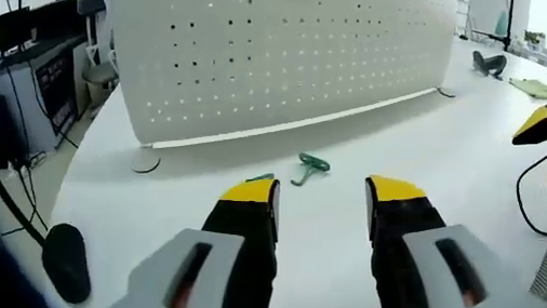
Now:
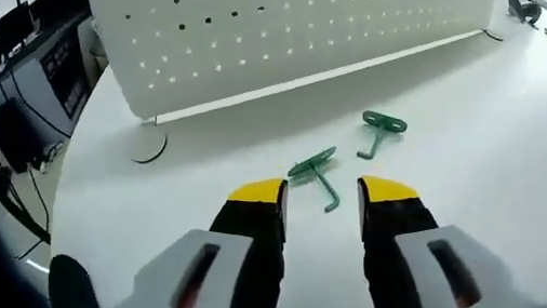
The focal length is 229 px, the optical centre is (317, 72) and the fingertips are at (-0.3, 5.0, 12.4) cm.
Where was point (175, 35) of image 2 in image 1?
[174, 87]
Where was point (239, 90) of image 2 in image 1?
[220, 131]
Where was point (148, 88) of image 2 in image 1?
[150, 121]
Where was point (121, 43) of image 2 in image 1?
[134, 84]
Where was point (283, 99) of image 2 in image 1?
[255, 141]
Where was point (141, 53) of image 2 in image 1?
[148, 95]
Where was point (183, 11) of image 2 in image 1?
[181, 71]
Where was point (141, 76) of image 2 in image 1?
[146, 111]
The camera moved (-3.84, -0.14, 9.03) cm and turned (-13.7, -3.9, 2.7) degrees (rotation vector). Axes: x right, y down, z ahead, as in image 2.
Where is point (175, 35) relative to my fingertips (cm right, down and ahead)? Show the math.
Match in image 1: (174, 87)
Lens distortion: too large to triangulate
Depth by eye: about 18.0 cm
Right of the camera: about -13.1 cm
Down from the camera: about -3.5 cm
Offset = (right, down, depth) - fingertips = (-13.1, -3.5, 18.0) - (-0.3, 5.0, 12.4) = (-12.8, -8.5, 5.6) cm
Between the fingers? no
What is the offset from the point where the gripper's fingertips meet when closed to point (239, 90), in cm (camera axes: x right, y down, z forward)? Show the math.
Match in image 1: (220, 131)
Lens distortion: too large to triangulate
Depth by eye: about 24.2 cm
Right of the camera: about -8.6 cm
Down from the camera: about 1.9 cm
Offset = (right, down, depth) - fingertips = (-8.6, 1.9, 24.2) - (-0.3, 5.0, 12.4) = (-8.3, -3.1, 11.8) cm
Between the fingers? no
